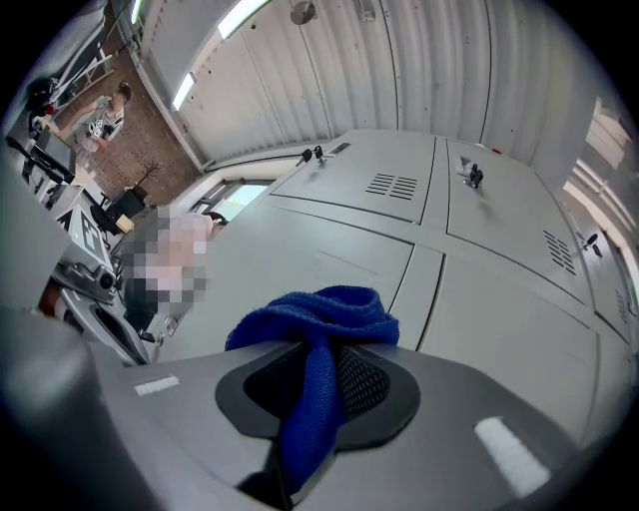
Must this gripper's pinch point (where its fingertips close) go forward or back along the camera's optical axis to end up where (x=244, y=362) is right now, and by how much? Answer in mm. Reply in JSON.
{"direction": "back", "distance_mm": 48}

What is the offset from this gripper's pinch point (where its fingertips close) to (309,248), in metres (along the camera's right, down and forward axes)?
(-0.006, -0.063, 0.063)

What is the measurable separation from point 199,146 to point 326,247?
15.653ft

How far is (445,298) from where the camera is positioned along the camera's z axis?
0.10 meters

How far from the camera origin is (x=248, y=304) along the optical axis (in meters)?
0.14

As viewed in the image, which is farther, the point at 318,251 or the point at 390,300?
the point at 318,251

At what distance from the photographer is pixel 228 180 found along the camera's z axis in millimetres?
2821

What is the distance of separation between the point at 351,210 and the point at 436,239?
0.11m

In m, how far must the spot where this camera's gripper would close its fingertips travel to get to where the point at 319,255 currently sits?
0.08

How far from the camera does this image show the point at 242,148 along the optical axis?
88.30 inches

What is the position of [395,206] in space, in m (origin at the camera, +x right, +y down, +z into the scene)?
(0.097, -0.065, 0.176)

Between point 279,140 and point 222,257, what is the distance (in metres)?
2.38

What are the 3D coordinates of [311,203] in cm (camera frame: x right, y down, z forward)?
(-1.4, -8.2, 22.2)

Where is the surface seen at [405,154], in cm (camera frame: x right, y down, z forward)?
(18.3, -22.0, 25.9)

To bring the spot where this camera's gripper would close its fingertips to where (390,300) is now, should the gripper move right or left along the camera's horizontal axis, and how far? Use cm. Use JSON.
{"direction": "right", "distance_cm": 6.5}

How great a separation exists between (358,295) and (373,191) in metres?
0.17

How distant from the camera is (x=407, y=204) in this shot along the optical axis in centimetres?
17.3

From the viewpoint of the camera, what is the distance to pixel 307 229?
189 mm

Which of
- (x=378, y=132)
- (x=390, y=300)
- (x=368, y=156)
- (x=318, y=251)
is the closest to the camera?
(x=390, y=300)

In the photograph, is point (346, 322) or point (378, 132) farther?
point (378, 132)

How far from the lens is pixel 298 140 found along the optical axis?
169.9cm

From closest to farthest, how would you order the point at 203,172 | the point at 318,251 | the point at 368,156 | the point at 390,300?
the point at 390,300, the point at 318,251, the point at 368,156, the point at 203,172

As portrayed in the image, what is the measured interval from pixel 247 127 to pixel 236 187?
1118 mm

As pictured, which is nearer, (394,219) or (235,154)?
(394,219)

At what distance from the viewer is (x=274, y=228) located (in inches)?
8.18

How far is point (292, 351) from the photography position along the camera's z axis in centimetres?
7.9

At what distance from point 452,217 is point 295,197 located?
233 millimetres
